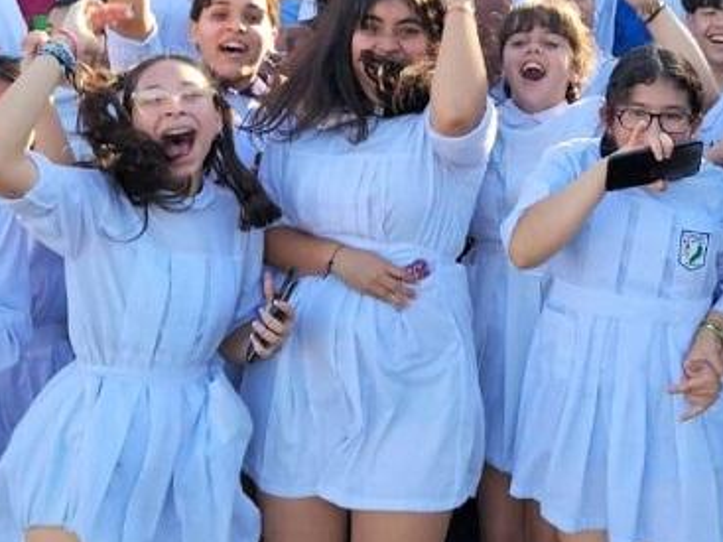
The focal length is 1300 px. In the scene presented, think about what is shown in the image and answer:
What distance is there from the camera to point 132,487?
320 cm

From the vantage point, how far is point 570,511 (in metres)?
3.20

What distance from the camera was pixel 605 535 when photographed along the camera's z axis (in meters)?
3.23

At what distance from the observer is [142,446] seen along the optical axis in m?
3.22

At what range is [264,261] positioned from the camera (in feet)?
11.6

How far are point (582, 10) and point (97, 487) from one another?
2.15 meters

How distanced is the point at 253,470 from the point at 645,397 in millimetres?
1050

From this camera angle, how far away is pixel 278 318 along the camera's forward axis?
3.32m

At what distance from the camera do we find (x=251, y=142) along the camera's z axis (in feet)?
11.9

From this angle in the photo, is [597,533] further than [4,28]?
No

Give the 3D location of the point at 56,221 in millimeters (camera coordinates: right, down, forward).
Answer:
(-692, -118, 3168)

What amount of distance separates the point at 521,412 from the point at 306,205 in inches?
30.6

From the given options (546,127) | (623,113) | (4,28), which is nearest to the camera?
(623,113)

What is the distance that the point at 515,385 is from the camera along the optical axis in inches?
143

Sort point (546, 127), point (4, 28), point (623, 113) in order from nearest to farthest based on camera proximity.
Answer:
point (623, 113) → point (546, 127) → point (4, 28)

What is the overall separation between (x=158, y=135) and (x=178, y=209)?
190 mm

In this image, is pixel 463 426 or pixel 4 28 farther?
pixel 4 28

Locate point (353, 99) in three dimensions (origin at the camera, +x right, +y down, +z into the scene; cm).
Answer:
(-2, -44, 335)

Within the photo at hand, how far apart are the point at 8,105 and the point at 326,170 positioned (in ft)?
2.54

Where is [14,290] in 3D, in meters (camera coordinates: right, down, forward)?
(-0.87, 0.05, 3.52)

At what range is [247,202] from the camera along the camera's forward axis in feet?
11.0

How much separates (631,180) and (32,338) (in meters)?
1.67
